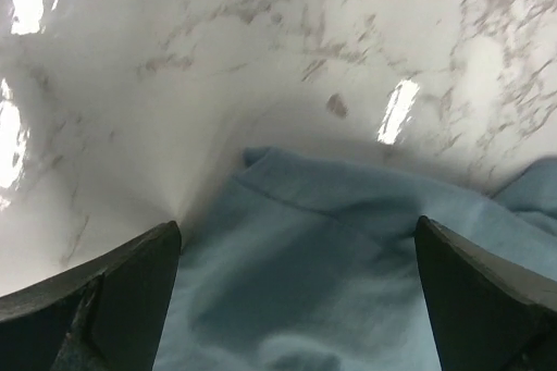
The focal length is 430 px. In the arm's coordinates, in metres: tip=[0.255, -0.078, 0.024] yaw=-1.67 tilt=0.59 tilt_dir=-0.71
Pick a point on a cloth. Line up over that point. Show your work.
Cloth: at (316, 275)
Spot straight below the gripper: (289, 224)
Error right in the image ≈ 0.008 m
Error up in the image ≈ -0.018 m
Image right, in the arm's axes = (cos(yaw), sin(yaw)) = (cos(-1.67), sin(-1.67)) = (-0.099, -0.995)
Image up, in the arm's axes = (-sin(yaw), cos(yaw)) = (0.995, -0.099)
Move = error right · image right + error up · image up = 0.008 · (-0.099, -0.995) + (-0.018) · (0.995, -0.099) = (-0.019, -0.006) m
New position = tip + move = (0.255, -0.078) + (-0.019, -0.006) = (0.236, -0.084) m
Distance to move = √((-0.019)² + (-0.006)²) = 0.01992 m
Lined up already (within 0.02 m)? 0.01992 < 0.02, so yes
